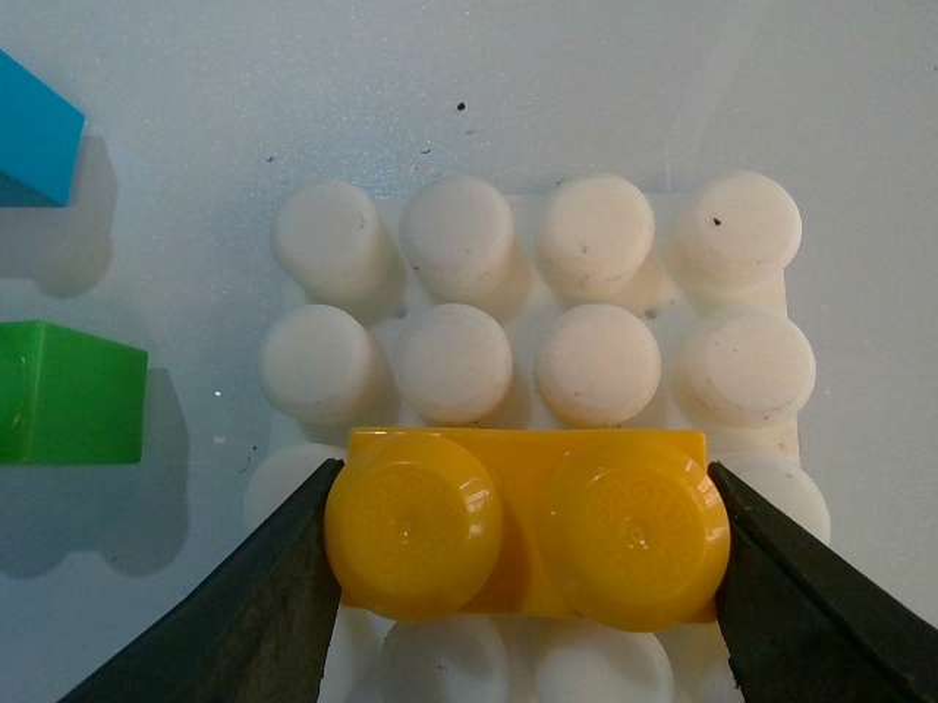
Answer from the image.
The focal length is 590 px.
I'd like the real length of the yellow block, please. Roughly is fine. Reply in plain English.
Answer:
The longest side of the yellow block is approximately 55 millimetres.
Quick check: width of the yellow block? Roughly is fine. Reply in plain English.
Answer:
Side to side, the width of the yellow block is about 28 millimetres.
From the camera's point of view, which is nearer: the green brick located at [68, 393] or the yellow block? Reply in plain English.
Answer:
Comparing the green brick located at [68, 393] and the yellow block, the smaller distance from the camera belongs to the yellow block.
